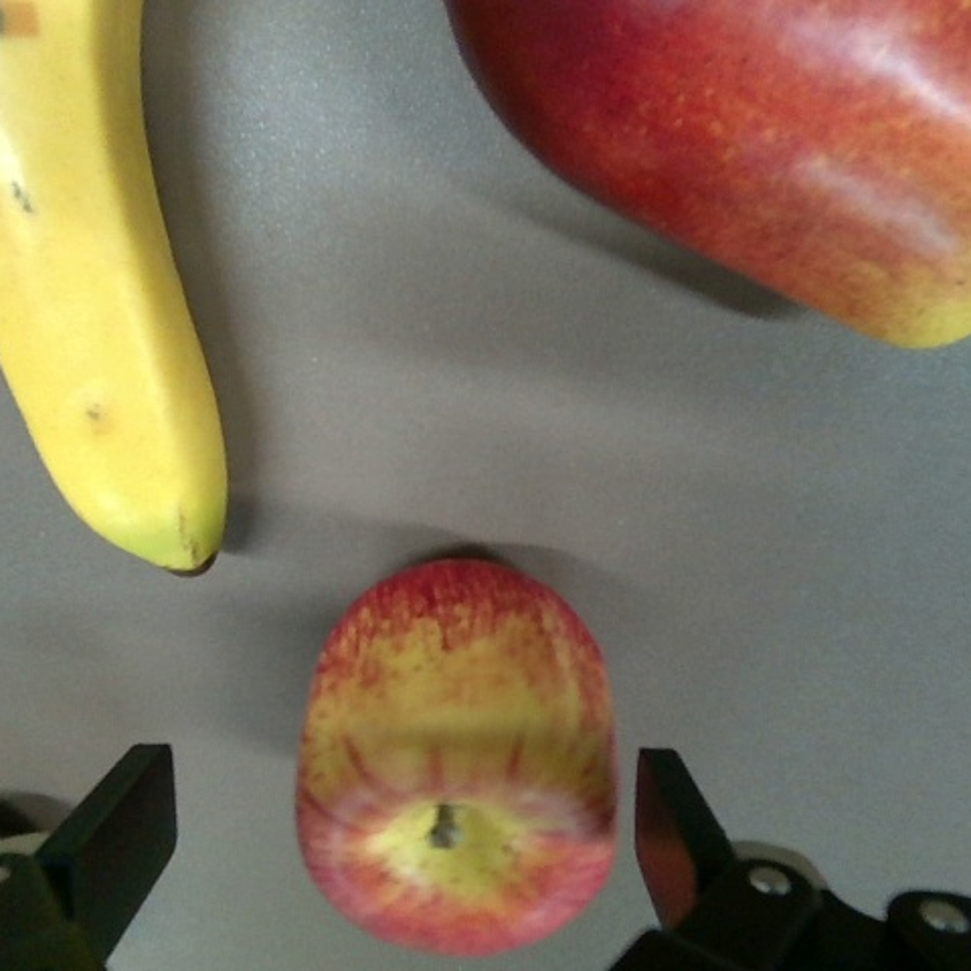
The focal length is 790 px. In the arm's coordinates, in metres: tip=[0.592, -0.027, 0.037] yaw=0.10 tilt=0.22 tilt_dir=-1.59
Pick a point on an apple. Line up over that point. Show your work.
Apple: pixel (458, 781)
Going straight down, the gripper lands at: (404, 790)
Error right in the picture ≈ 0.012 m
Error up in the picture ≈ 0.020 m
Picture right, in the arm's axes = (cos(yaw), sin(yaw)) = (cos(0.10), sin(0.10)) = (0.995, 0.100)
Picture up, in the arm's axes = (-sin(yaw), cos(yaw)) = (-0.100, 0.995)
Move = error right × picture right + error up × picture up = 0.012 × (0.995, 0.100) + 0.020 × (-0.100, 0.995) = (0.010, 0.021) m
New position = tip + move = (0.592, -0.027) + (0.010, 0.021) = (0.602, -0.006) m
Distance to move = √(0.010² + 0.021²) = 0.023 m
Lined up to begin with (within 0.02 m)? 0.023 ≥ 0.02, so no
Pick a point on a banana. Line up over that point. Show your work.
Banana: pixel (73, 284)
Going straight down, the gripper lands at: (404, 790)
Error right in the picture ≈ -0.056 m
Error up in the picture ≈ 0.104 m
Picture right, in the arm's axes = (cos(yaw), sin(yaw)) = (cos(0.10), sin(0.10)) = (0.995, 0.100)
Picture up, in the arm's axes = (-sin(yaw), cos(yaw)) = (-0.100, 0.995)
Move = error right × picture right + error up × picture up = -0.056 × (0.995, 0.100) + 0.104 × (-0.100, 0.995) = (-0.066, 0.098) m
New position = tip + move = (0.592, -0.027) + (-0.066, 0.098) = (0.526, 0.071) m
Distance to move = √((-0.066)² + 0.098²) = 0.118 m
Lined up to begin with (within 0.02 m)? 0.118 ≥ 0.02, so no
